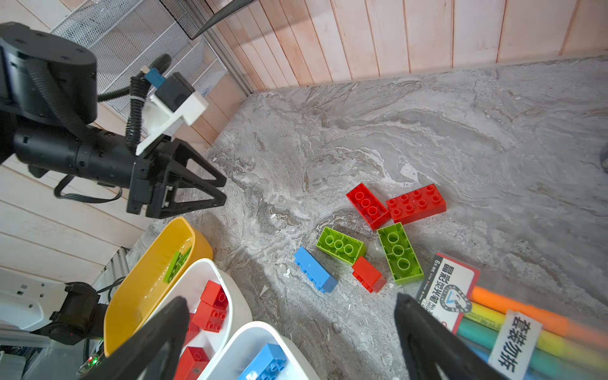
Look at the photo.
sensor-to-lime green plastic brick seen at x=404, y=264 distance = 25.8 centimetres
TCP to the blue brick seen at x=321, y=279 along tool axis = 13.8 centimetres
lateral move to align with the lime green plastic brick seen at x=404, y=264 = right by 14.2 centimetres
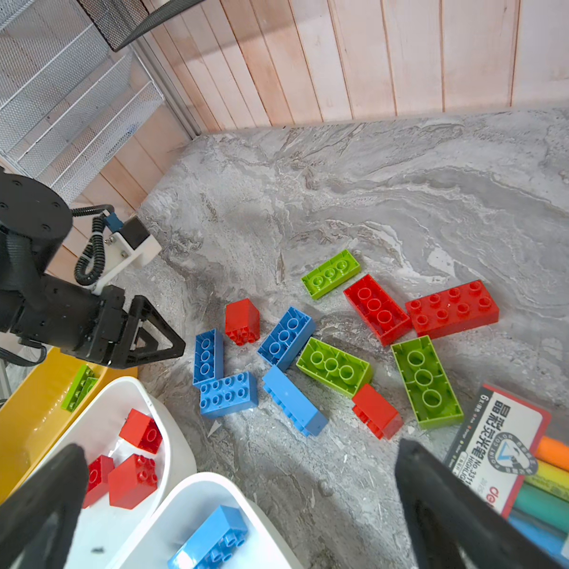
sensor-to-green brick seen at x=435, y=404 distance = 25.3 centimetres
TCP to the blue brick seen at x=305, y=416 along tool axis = 13.8 centimetres
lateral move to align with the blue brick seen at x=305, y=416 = right by 6.2 centimetres
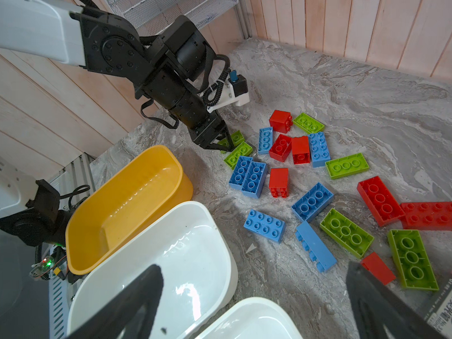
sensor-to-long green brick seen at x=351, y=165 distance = 33.4 centimetres
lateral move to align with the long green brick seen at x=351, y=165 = right by 17.8 centimetres
